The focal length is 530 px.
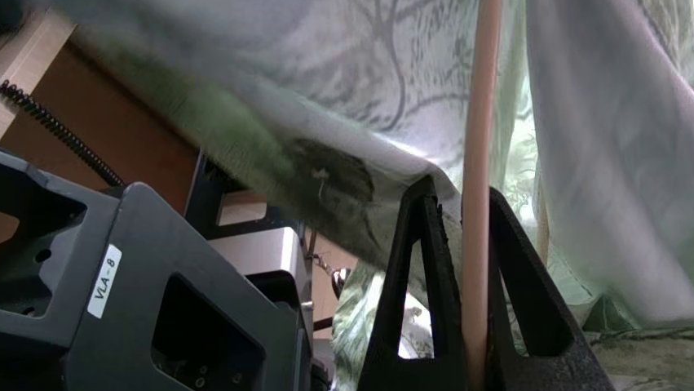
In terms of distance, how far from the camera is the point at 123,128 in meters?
1.69

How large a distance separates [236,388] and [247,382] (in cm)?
1.4

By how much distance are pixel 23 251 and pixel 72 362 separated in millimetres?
66

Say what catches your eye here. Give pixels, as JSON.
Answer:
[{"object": "hanger", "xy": [479, 165]}]

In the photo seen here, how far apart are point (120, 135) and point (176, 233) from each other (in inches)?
56.91

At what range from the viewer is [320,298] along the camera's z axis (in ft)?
2.00

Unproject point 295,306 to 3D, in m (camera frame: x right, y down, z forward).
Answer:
(-0.050, 0.112, 0.536)

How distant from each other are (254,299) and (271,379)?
0.07 m

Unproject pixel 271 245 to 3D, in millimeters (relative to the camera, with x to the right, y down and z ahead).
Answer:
(-76, 52, 559)

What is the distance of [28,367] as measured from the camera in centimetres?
26.1

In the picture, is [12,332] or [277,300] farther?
[277,300]

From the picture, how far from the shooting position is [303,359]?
0.52 meters

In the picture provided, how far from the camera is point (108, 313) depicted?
0.941 feet

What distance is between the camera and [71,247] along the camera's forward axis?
0.28 meters

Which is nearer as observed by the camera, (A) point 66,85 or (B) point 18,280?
(B) point 18,280

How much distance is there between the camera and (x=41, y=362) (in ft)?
0.85

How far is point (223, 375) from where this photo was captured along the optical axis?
1.529ft

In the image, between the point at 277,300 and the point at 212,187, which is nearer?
the point at 277,300
